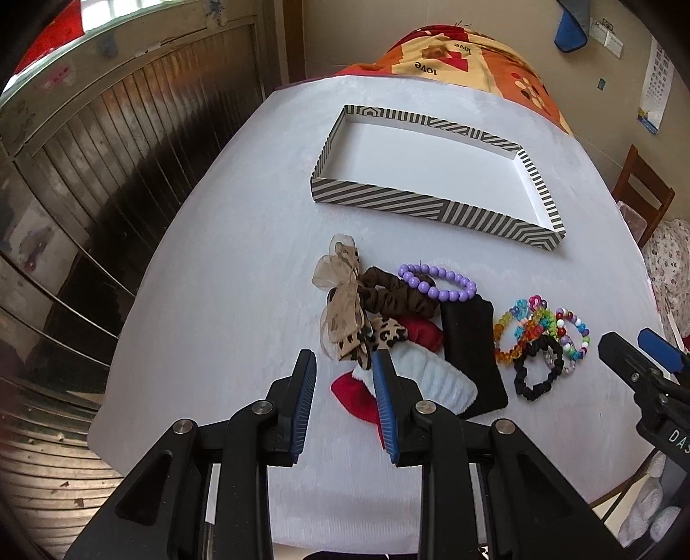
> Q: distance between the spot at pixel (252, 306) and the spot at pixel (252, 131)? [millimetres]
about 338 millimetres
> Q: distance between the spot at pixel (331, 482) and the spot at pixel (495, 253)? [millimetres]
about 285 millimetres
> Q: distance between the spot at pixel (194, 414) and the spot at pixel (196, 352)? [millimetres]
about 57 millimetres
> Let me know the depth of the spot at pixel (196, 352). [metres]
about 0.209 metres
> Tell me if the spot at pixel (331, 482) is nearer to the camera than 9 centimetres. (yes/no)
no
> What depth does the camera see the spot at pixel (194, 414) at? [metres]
about 0.183 metres
